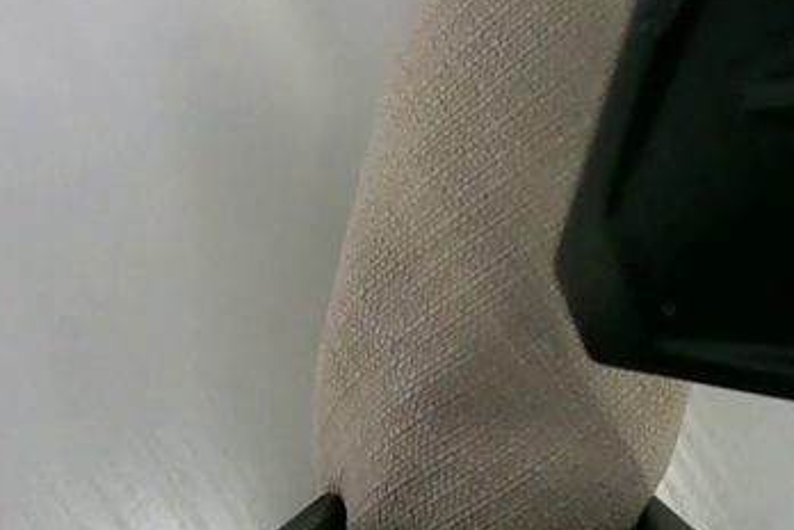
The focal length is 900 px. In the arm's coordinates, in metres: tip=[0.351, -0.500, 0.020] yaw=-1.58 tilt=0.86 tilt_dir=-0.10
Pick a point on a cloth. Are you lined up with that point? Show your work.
Cloth: at (491, 462)
Spot straight below the gripper: (477, 504)
Error right in the picture ~ -0.001 m
Error up in the picture ~ 0.010 m
Picture right, in the arm's axes = (cos(yaw), sin(yaw)) = (cos(-1.58), sin(-1.58)) = (-0.009, -1.000)
Picture up, in the arm's axes = (-sin(yaw), cos(yaw)) = (1.000, -0.009)
Move = error right * picture right + error up * picture up = -0.001 * (-0.009, -1.000) + 0.010 * (1.000, -0.009) = (0.010, 0.001) m
New position = tip + move = (0.351, -0.500) + (0.010, 0.001) = (0.361, -0.499) m
Length of the move = sqrt(0.010**2 + 0.001**2) = 0.010 m
Lined up (within 0.02 m)? 0.010 < 0.02, so yes
